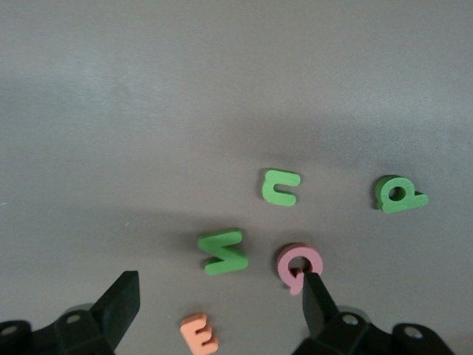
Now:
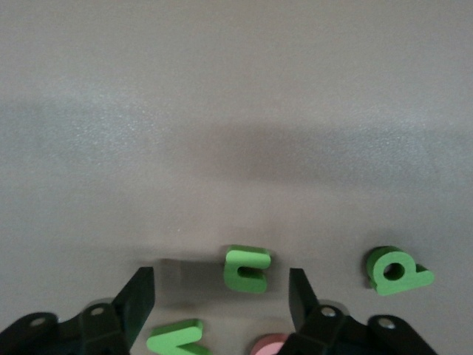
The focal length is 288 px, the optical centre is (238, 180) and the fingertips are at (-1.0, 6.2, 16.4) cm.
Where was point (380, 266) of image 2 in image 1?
[386, 189]
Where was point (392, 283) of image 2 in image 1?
[394, 203]
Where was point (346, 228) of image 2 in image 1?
[361, 159]
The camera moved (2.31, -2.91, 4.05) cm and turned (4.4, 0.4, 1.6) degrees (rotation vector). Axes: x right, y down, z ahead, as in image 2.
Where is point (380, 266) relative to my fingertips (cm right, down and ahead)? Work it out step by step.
In image 1: (386, 189)
Lens distortion: small
With the camera's turn undone = (386, 189) rotated by (-4.4, -0.4, -1.6) degrees = (385, 207)
Parallax in y = 207 - 266 = -59 px
Pixels from centre = 207 - 180 = 27 px
Depth = (focal length * move down - pixels from centre * move ahead) / parallax = (288 * (-2.91) - 27 * 4.05) / (-59) = (-838.08 - 109.35) / (-59) = -947.43 / (-59) = 16.1 cm
Right of the camera = (x - centre x) * depth / focal length = (380 - 238) * 16.1 / 288 = 7.9 cm
Down from the camera = (y - centre y) * depth / focal length = (266 - 180) * 16.1 / 288 = 4.8 cm
From the fingertips = (right, down, depth) - fingertips = (7.9, 4.8, 16.1) - (-1.0, 6.2, 16.4) = (8.9, -1.4, -0.3) cm
Between the fingers? no
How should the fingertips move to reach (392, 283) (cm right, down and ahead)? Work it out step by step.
In image 1: (394, 203)
Lens distortion: small
With the camera's turn undone = (394, 203) rotated by (-4.4, -0.4, -1.6) degrees = (394, 221)
Parallax in y = 221 - 283 = -62 px
Pixels from centre = 221 - 180 = 41 px
Depth = (focal length * move down - pixels from centre * move ahead) / parallax = (288 * (-2.91) - 41 * 4.05) / (-62) = (-838.08 - 166.05) / (-62) = -1004.13 / (-62) = 16.2 cm
Right of the camera = (x - centre x) * depth / focal length = (392 - 238) * 16.2 / 288 = 8.7 cm
Down from the camera = (y - centre y) * depth / focal length = (283 - 180) * 16.2 / 288 = 5.8 cm
From the fingertips = (right, down, depth) - fingertips = (8.7, 5.8, 16.2) - (-1.0, 6.2, 16.4) = (9.7, -0.4, -0.2) cm
Between the fingers? no
